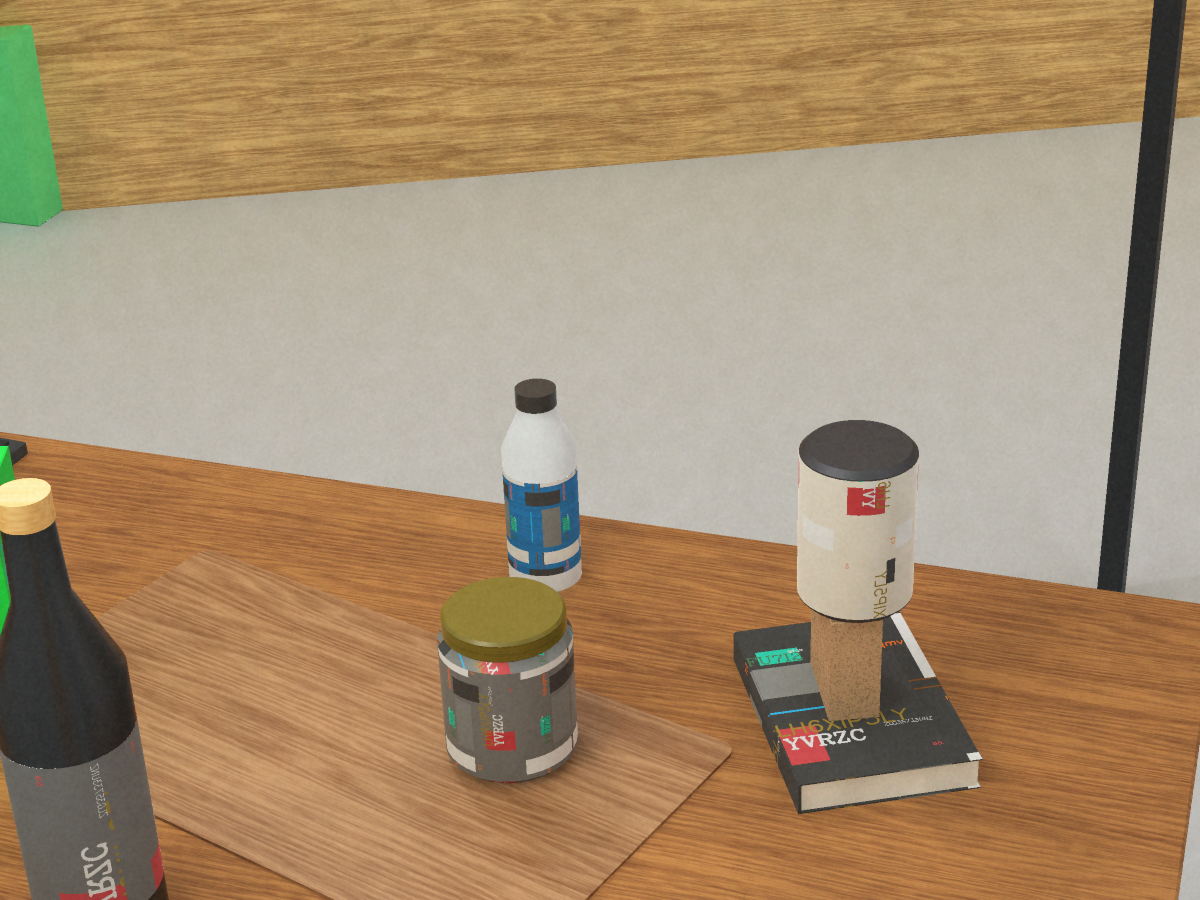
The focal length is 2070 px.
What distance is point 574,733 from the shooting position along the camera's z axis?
1.346m

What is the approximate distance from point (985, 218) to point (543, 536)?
2.522 meters

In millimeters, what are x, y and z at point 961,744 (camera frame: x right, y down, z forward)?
(230, 187, 1319)

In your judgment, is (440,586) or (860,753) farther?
(440,586)

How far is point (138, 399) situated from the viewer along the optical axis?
333.4 cm

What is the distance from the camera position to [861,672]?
1.328m

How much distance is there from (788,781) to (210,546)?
53.1cm

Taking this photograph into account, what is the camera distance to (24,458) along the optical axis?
1.744 m

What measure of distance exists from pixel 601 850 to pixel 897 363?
2170 millimetres

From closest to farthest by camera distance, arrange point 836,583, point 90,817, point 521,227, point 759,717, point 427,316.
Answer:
point 90,817 → point 836,583 → point 759,717 → point 427,316 → point 521,227

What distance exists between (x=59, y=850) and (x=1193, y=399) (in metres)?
2.413

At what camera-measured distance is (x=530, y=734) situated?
51.59 inches

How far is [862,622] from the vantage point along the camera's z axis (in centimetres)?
130.6

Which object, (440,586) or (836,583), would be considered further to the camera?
(440,586)

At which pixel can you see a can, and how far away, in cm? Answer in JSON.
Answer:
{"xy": [856, 520], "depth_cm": 126.6}

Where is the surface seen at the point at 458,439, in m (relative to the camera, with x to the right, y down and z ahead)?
(-0.217, -0.016, 3.179)

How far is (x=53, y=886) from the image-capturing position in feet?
3.819

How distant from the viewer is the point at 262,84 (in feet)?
13.089
